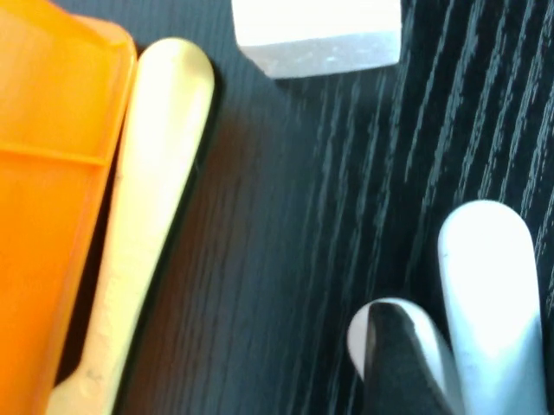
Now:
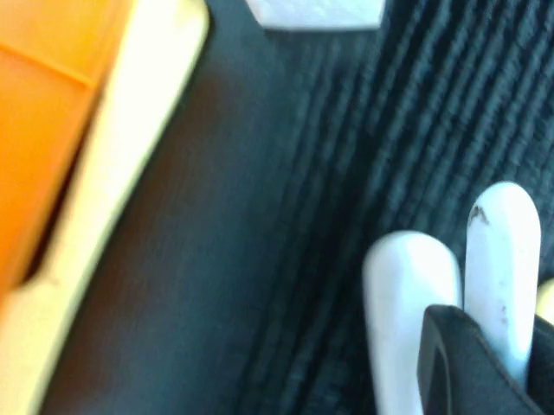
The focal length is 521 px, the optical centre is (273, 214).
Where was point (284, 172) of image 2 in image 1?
[316, 233]
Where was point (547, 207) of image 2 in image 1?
out of view
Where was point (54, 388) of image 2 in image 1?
out of view
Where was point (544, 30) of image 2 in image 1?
out of view
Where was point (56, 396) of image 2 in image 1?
out of view
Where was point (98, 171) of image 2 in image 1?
[121, 254]
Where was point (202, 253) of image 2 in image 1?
[239, 328]
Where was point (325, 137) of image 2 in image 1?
[356, 190]
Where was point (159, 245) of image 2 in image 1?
[193, 322]
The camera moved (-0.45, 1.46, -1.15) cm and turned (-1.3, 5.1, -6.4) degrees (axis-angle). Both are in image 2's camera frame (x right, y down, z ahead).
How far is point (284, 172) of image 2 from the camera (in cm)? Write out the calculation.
In image 1: (316, 233)
Lens distortion: small
With the camera's turn undone = (316, 233) rotated by (1.3, -5.1, 6.4) degrees = (268, 223)
Shift in y = 223 - 172 = 51 px
Pixels from centre = 223 - 214 = 9 px
Depth = (focal length · move down - pixels from centre · move ahead) / shift = (521 · 1.46 - 9 · (-1.15)) / 51 = (760.66 - (-10.35)) / 51 = 771.01 / 51 = 15.1 cm
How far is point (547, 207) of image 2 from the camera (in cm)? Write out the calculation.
In image 1: out of view, so can't triangulate
Estimated depth ≈ 14.2 cm
